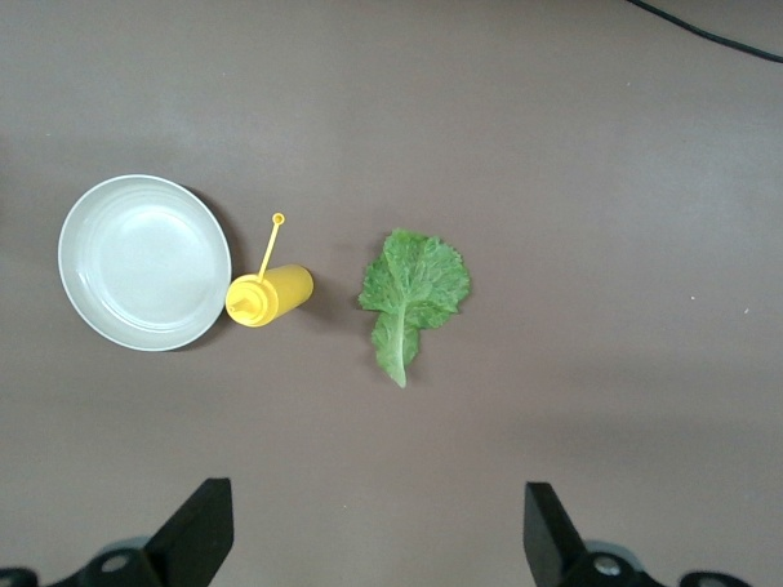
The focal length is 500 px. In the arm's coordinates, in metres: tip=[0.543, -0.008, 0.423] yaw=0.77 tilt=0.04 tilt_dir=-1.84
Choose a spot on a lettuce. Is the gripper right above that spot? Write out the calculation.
Lettuce: pixel (413, 290)
Going straight down, the gripper lands at: (415, 315)
Error right in the image: about -0.002 m
Error up in the image: about 0.028 m
Image right, in the arm's axes = (cos(yaw), sin(yaw)) = (cos(0.77), sin(0.77)) = (0.718, 0.696)
Image up, in the arm's axes = (-sin(yaw), cos(yaw)) = (-0.696, 0.718)
Move = error right * image right + error up * image up = -0.002 * (0.718, 0.696) + 0.028 * (-0.696, 0.718) = (-0.021, 0.019) m
Target = tip + move = (0.543, -0.008) + (-0.021, 0.019) = (0.522, 0.011) m
Distance to move = sqrt((-0.021)^2 + 0.019^2) = 0.028 m
Lined up (within 0.02 m)? 0.028 >= 0.02, so no
